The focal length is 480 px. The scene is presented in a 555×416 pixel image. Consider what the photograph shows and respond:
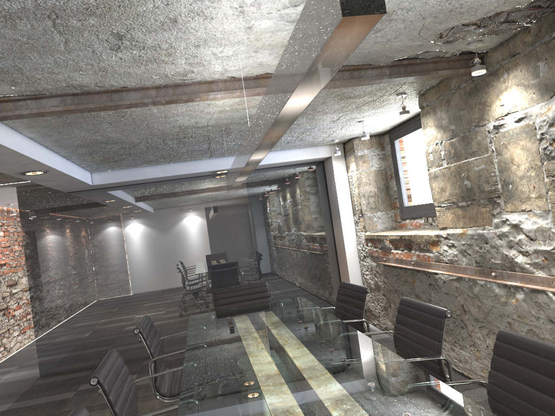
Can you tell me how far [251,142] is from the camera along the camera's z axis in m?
1.99

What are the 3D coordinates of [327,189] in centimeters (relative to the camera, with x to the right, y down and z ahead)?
(62, -23, 599)

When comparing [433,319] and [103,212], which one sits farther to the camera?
[103,212]

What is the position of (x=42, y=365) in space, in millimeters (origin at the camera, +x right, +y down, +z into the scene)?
(-2636, 1763, 5381)

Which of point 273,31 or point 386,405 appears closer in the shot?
point 386,405

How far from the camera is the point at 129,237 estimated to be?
5.60m

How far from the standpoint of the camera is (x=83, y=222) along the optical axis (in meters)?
5.53

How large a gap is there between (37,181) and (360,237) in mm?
3360

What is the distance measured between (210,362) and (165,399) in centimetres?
68

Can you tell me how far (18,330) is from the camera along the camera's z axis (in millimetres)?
4949

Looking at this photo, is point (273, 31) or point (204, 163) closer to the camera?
point (273, 31)

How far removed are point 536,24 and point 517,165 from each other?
0.74 metres

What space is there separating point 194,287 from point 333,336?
347 centimetres

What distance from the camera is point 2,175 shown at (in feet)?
15.1

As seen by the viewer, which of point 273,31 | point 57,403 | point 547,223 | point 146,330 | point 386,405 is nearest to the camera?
point 386,405

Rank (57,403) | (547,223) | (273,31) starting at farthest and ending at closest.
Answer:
(57,403) → (547,223) → (273,31)

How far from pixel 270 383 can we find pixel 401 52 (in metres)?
1.84

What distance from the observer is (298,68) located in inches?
41.1

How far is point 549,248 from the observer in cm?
251

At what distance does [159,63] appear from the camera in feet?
7.43

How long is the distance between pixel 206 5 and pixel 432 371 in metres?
1.83

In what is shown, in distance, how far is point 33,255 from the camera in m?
5.43

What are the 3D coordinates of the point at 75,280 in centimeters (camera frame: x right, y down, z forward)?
(-230, 83, 549)
